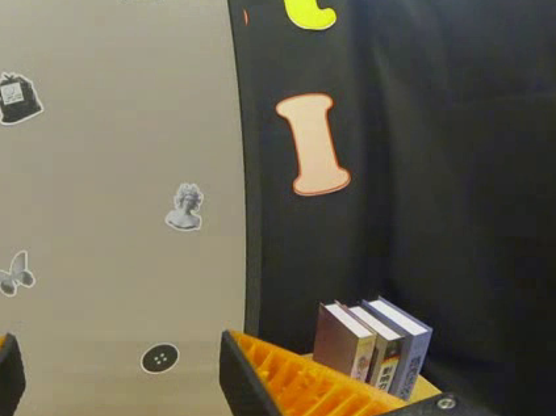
Prompt: Please determine how far apart the tall pale cabinet @ (63,155) and the point at (241,256) are. (in cm) No need to be exact. Digits only.
Response: 20

Prompt: Tell me how far into the scene the tall pale cabinet @ (63,155) sits, measured from the camera. (in cm) No need to be exact. Digits only.
Response: 31

Prompt: How far back from the lens is the point at (182,4) (cm)? No need to be exact. Digits only.
Response: 35

Prompt: What's the distance from my viewpoint to the point at (259,354) (cm)? No need to be exact. Digits only.
Response: 14

